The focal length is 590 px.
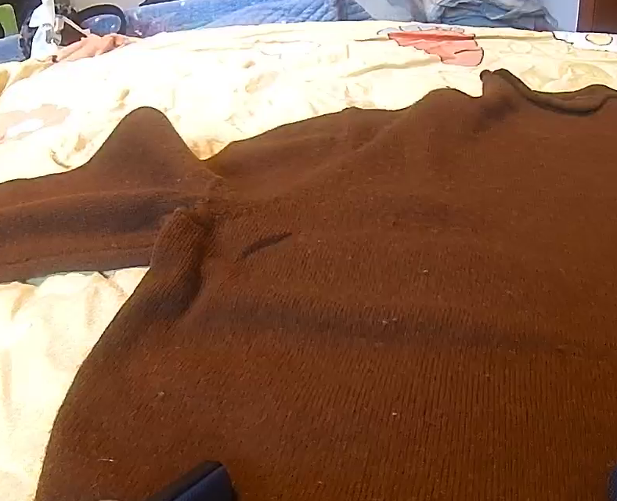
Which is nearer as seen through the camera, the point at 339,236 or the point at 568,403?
the point at 568,403

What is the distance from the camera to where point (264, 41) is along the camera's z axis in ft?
1.980

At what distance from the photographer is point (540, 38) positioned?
1.865 ft

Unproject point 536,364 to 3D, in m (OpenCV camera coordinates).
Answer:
(0.067, 0.033, 0.161)

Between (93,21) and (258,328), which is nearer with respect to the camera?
(258,328)

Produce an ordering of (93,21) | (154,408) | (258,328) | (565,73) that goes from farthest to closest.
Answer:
(93,21), (565,73), (258,328), (154,408)

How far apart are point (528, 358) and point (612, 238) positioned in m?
0.088

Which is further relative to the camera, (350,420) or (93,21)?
(93,21)

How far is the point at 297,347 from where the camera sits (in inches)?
7.05

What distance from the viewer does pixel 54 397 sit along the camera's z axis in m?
0.179

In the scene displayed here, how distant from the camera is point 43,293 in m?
0.230

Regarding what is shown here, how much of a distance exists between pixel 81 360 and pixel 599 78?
441 mm

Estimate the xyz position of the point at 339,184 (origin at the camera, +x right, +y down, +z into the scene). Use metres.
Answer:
(0.014, -0.030, 0.268)

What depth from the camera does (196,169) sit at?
0.269 meters

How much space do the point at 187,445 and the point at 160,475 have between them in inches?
0.46

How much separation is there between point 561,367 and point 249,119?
273mm

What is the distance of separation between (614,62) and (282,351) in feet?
1.552

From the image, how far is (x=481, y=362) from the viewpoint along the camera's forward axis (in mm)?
165

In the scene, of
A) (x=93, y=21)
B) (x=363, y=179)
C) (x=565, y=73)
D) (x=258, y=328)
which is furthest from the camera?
(x=93, y=21)

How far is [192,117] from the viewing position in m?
0.392

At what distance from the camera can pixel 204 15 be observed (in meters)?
0.906

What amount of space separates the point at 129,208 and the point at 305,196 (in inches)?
3.08

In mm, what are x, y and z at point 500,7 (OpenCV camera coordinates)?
(610, -846, 1797)
